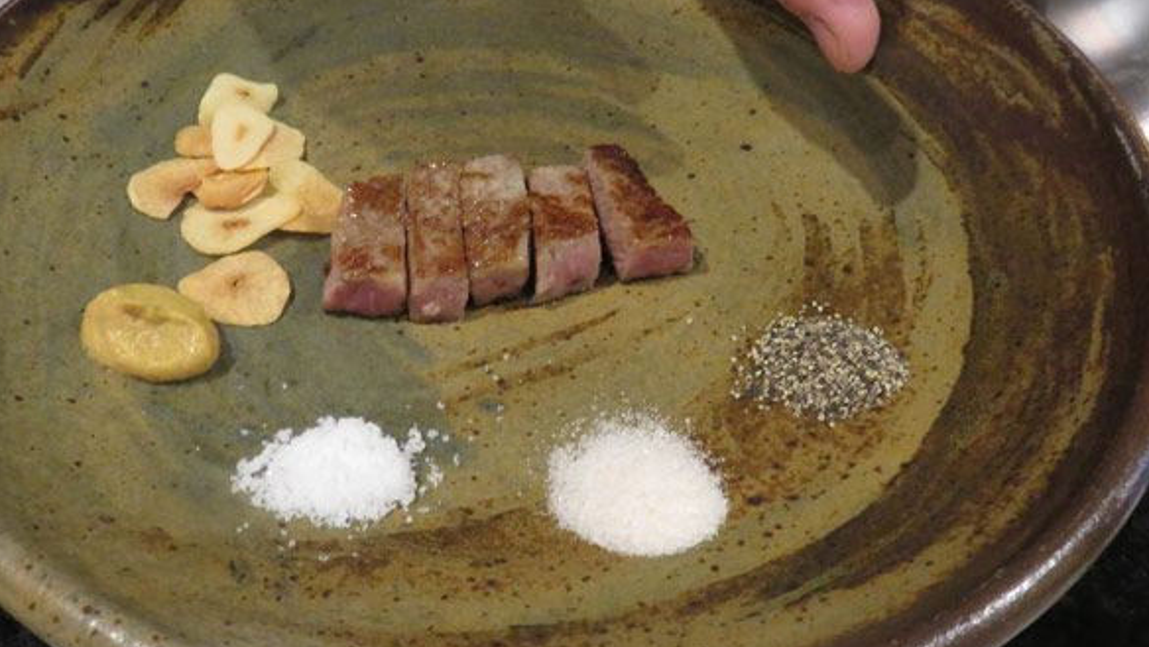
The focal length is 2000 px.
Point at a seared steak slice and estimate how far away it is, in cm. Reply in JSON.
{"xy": [435, 244], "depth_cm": 46.2}
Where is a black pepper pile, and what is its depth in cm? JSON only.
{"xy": [819, 366], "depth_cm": 44.9}
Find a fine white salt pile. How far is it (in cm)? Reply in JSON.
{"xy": [333, 472], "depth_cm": 42.6}
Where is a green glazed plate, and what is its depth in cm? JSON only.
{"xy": [481, 559], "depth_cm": 41.4}
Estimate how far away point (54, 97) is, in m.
0.490
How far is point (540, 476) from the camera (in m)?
0.434
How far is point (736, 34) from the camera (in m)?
0.520
